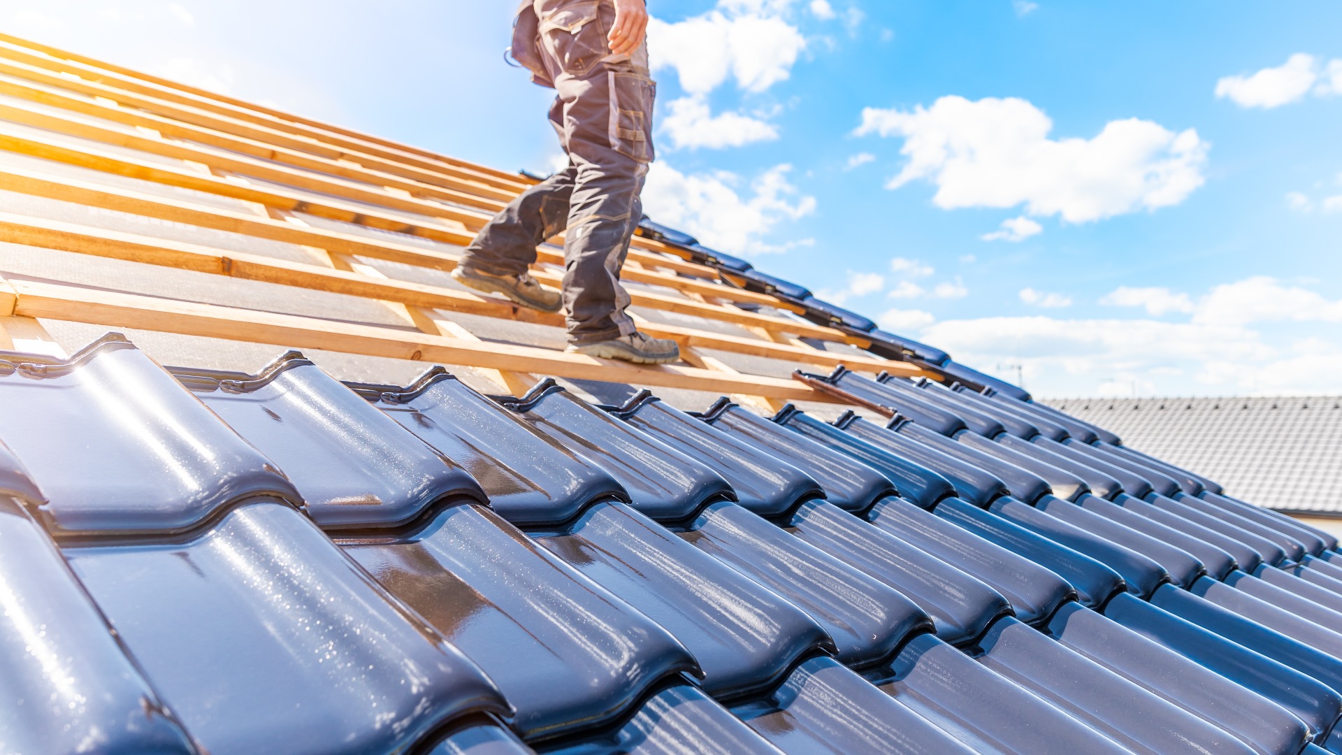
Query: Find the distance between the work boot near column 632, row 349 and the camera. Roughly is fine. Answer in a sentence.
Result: The distance between the lens and the work boot near column 632, row 349 is 2.2 meters.
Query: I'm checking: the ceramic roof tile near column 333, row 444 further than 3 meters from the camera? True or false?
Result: false
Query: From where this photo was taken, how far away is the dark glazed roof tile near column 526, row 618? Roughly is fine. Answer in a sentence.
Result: From where the picture was taken, the dark glazed roof tile near column 526, row 618 is about 1.0 meters away.
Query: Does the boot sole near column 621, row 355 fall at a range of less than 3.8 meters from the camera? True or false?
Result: true
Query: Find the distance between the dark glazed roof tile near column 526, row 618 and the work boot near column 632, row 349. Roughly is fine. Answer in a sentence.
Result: The segment joining the dark glazed roof tile near column 526, row 618 and the work boot near column 632, row 349 has a length of 1.2 meters.
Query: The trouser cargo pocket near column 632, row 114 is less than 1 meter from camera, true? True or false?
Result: false
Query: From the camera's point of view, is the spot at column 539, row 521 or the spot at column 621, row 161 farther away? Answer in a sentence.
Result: Depth comparison of the spot at column 621, row 161 and the spot at column 539, row 521: the farther is the spot at column 621, row 161.
